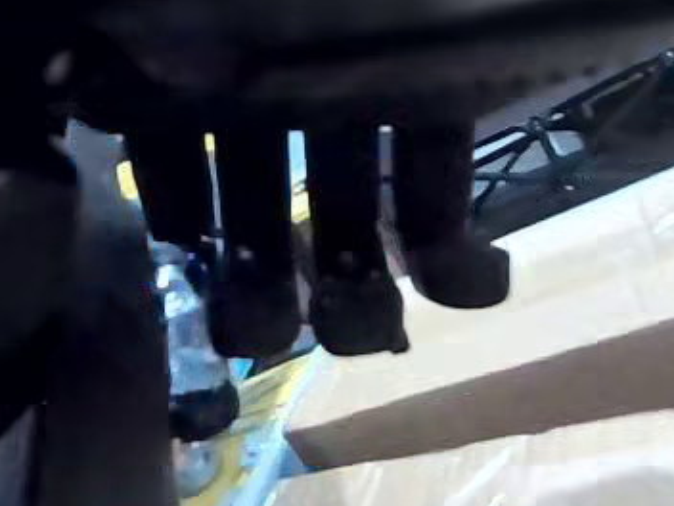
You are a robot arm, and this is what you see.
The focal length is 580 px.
Please determine whether the spot at pixel (376, 252) is closer to the camera than the spot at pixel (144, 485). Answer yes or no.
no
Need the camera-distance difference: the spot at pixel (410, 459) minus the spot at pixel (115, 340). Use centimetres.
22 cm
In this picture, how far from the camera is the spot at pixel (650, 380), in centimetres?
26 cm
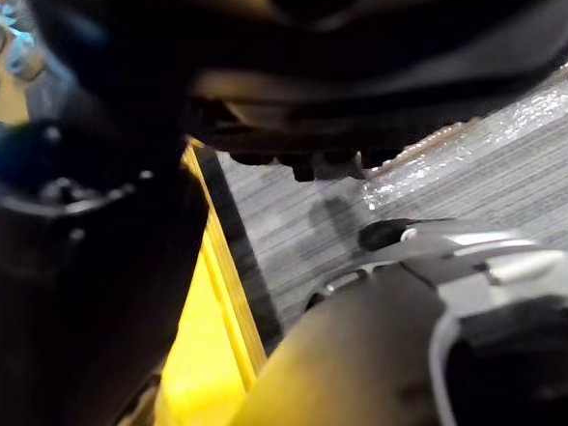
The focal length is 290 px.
Please determine whether the spot at pixel (380, 352) is closer to the camera than the spot at pixel (525, 201). Answer yes or no.
yes
Need the camera-distance difference: the spot at pixel (341, 213) minus the spot at pixel (262, 147). Use centimetres.
60 cm
In this picture, how far from the camera is the spot at pixel (551, 119), in centimetres?
55 cm
